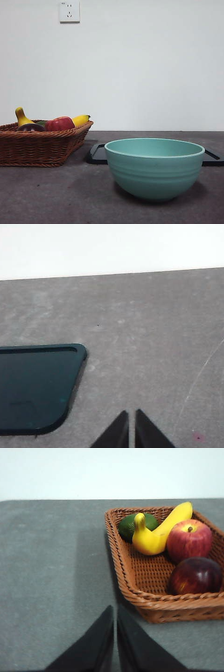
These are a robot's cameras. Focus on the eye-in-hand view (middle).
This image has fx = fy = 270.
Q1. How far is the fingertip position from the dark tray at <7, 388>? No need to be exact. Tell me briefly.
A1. The dark tray at <7, 388> sits 25 cm from the gripper's fingertips.

